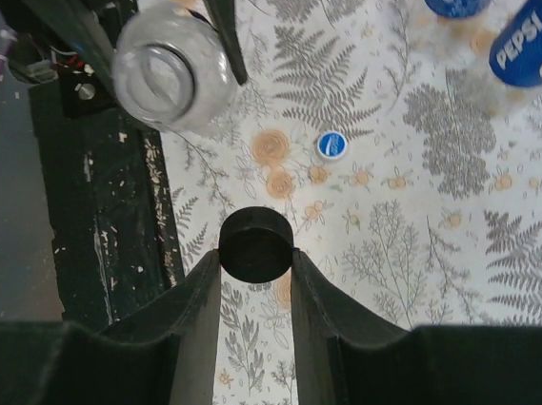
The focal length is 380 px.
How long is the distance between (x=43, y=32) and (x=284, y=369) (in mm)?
411

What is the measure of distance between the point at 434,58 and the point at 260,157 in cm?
20.2

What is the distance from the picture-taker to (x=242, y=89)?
404 mm

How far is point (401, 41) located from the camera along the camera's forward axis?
1.280 feet

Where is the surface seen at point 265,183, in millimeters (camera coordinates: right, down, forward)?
(-6, -19, 384)

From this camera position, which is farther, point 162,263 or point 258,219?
point 162,263

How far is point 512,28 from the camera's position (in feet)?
0.895

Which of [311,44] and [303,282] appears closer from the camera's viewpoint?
[303,282]

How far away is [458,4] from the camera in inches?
11.91

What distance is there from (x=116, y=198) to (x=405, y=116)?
1.033 ft

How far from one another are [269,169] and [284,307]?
0.138 metres

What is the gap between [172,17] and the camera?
16.3 cm

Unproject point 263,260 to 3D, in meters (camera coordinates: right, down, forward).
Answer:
(-0.003, 0.022, 0.140)

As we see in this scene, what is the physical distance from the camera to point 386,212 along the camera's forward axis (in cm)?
36.4

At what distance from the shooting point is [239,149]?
0.393 metres

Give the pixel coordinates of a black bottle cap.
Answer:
(255, 245)

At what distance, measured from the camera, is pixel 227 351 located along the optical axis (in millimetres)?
361

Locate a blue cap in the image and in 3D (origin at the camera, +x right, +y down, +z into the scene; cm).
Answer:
(331,144), at (5.9, -5.7, 36.6)

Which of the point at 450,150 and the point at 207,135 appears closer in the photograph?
the point at 450,150
